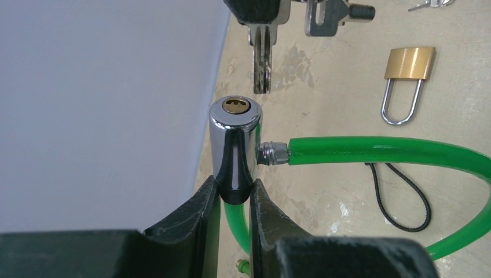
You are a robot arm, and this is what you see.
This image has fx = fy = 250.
Work out how far the lock cylinder at 235,112 is from the camera's viewpoint. Tell me briefly.
=> The camera is separated from the lock cylinder at 235,112 by 9.4 centimetres.
The lock cylinder at 235,112 width? Tell me briefly.
=> A grasp on the lock cylinder at 235,112 requires a jaw opening of about 1.9 centimetres.
